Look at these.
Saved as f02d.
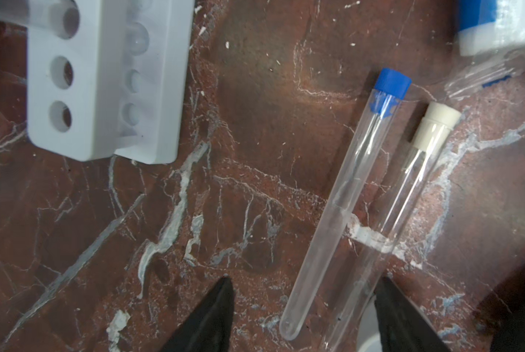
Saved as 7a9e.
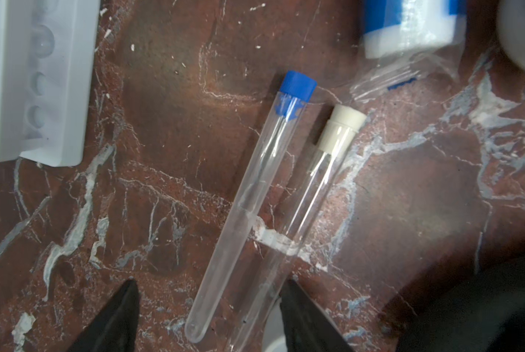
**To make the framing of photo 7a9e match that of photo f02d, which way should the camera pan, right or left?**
Left.

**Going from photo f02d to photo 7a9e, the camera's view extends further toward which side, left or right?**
Right.

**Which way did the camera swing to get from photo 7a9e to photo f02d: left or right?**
Left.

